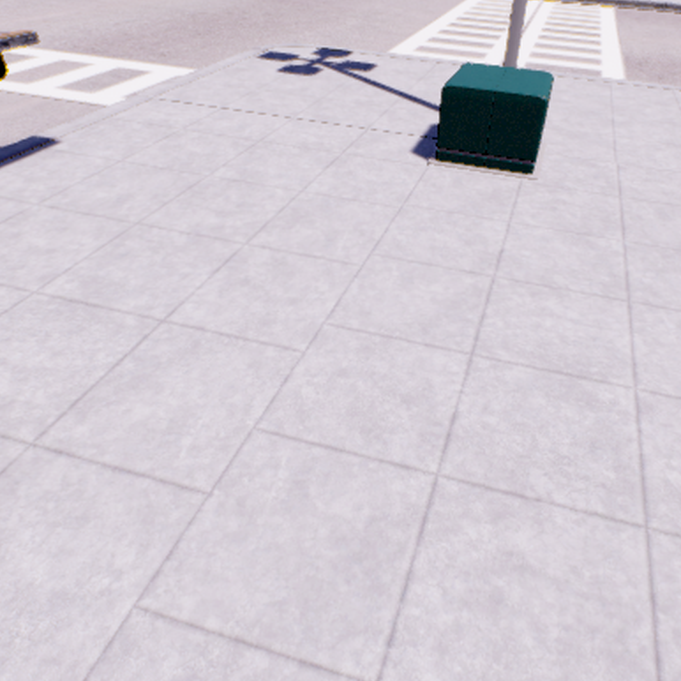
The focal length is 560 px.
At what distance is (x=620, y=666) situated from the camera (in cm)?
254

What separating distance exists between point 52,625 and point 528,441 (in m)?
2.82

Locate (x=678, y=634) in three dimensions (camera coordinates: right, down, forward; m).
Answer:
(1.68, 1.46, 2.64)

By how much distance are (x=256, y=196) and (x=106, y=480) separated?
13.5 ft

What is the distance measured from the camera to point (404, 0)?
21.9m

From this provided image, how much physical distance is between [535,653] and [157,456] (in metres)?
2.45

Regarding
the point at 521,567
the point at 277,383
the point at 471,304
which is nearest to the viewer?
the point at 521,567

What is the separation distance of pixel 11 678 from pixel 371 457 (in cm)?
203

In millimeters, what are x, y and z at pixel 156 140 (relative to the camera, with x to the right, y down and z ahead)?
(-2531, -2812, 8247)

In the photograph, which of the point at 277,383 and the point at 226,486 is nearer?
the point at 226,486

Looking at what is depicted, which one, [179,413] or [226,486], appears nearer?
[226,486]

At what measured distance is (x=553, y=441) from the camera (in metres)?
3.64

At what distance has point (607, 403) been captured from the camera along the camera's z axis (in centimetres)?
391

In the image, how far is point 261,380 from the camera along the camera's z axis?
422 centimetres

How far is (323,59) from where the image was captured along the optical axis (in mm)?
12427

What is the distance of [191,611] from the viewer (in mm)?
2871

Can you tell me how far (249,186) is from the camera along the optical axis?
7007 millimetres

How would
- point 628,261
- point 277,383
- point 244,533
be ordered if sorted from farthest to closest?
point 628,261
point 277,383
point 244,533

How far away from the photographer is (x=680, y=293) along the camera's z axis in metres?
5.03

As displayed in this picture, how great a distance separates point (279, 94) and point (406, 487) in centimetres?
867

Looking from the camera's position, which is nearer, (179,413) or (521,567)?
(521,567)

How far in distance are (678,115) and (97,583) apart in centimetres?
1119

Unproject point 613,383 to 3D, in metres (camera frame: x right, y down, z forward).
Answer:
(2.08, 0.33, 4.08)
